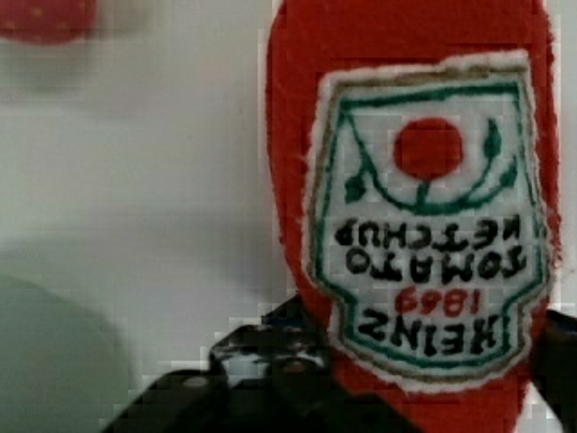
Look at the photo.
Input: camera to the spot at column 426, row 269 distance pls
No need to be exact.
Output: It's roughly 12 cm from the lens.
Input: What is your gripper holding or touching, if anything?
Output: A felt toy ketchup bottle.
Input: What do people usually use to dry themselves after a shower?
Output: A towel.
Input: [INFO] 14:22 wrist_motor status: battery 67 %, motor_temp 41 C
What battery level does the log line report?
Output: The log reports a battery level of 67 %.
Input: From where this photo was taken, how far away is the ketchup at column 417, row 208? No need to be exact.
Output: Maybe 11 cm.
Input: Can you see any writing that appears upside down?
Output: Yes, on a label.
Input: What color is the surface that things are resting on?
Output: White or pale grey.
Input: Range to the spot at column 570, row 44? No need to be exact.
Output: Estimated at 17 cm.
